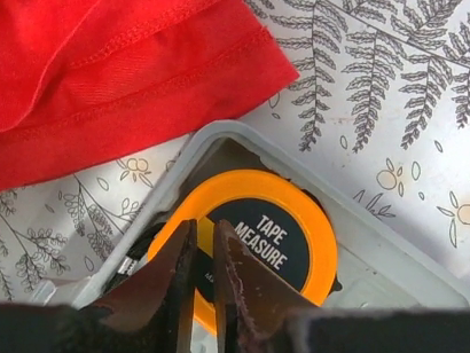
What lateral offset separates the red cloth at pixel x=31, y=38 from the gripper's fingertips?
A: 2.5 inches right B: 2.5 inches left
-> B
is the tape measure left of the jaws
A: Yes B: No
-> B
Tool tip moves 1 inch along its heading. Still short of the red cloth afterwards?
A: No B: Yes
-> B
